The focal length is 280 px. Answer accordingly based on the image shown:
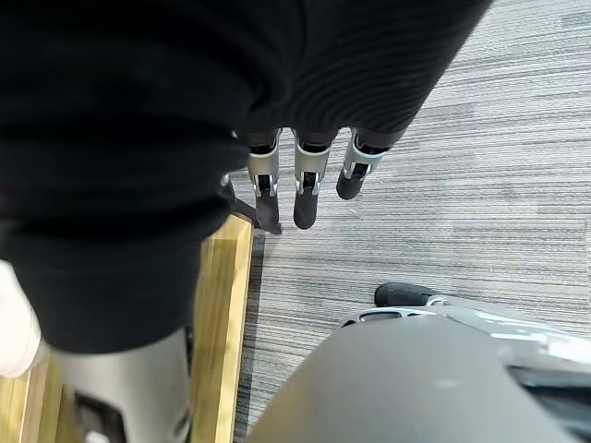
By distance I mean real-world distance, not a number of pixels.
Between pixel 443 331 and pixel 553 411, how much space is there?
50 mm

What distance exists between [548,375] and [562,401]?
27 millimetres

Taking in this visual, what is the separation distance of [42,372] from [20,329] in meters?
0.048

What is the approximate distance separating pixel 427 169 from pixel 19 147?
1.923ft

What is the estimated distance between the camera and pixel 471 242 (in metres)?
0.480

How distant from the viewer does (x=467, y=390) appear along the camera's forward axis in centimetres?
9.7

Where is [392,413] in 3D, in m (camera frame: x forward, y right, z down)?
(0.088, 0.034, 0.058)

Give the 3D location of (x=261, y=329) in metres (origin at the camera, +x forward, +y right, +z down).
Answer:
(0.604, -0.057, 0.210)

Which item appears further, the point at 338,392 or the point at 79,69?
the point at 338,392

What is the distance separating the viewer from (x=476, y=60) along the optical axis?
0.523 meters

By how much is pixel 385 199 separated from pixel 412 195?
4.9cm

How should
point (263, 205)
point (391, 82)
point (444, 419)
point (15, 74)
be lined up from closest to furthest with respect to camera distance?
point (15, 74)
point (391, 82)
point (444, 419)
point (263, 205)

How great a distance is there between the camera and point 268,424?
0.093m

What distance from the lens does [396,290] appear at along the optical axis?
504 mm

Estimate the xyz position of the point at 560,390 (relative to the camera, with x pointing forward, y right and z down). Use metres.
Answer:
(0.129, 0.131, 0.076)

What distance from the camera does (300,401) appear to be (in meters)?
0.098

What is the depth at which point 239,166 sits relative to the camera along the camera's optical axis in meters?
0.060

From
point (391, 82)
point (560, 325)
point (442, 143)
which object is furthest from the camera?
point (442, 143)

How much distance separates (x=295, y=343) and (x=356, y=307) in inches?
5.90

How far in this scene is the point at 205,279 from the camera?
55.3 centimetres

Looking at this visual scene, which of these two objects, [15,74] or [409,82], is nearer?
[15,74]

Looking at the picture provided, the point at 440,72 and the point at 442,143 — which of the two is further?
the point at 442,143

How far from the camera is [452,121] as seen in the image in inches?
20.56
